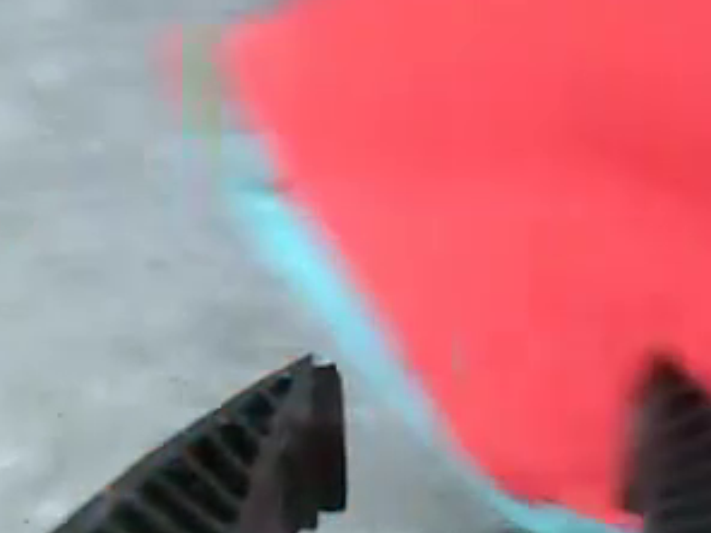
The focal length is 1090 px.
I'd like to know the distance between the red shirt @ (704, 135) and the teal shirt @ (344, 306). 9.9 cm
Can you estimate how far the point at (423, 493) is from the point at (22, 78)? 15.2 cm
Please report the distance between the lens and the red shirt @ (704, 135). 26.0 cm
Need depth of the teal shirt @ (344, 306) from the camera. 28.1 cm
